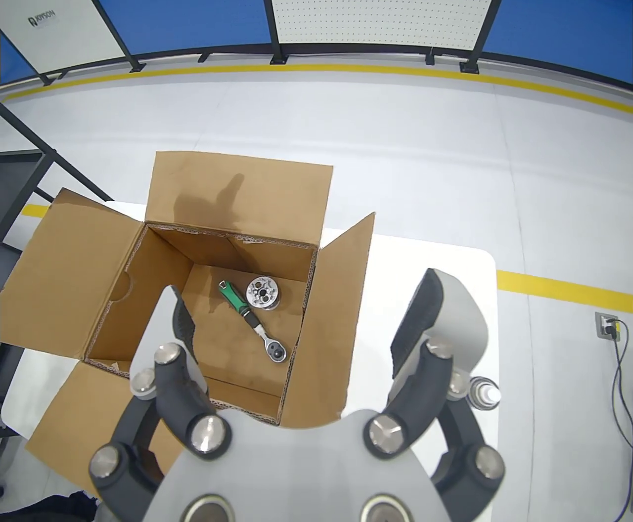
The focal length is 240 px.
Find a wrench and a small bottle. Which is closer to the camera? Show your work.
Wrench: pixel (250, 320), depth: about 44.9 cm
Small bottle: pixel (482, 393), depth: about 30.9 cm
Depths: 30.9 < 44.9
Answer: small bottle
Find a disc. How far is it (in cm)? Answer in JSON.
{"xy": [263, 292], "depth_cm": 43.0}
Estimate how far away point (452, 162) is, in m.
1.374
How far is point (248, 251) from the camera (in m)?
0.411
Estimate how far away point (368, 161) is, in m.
1.425
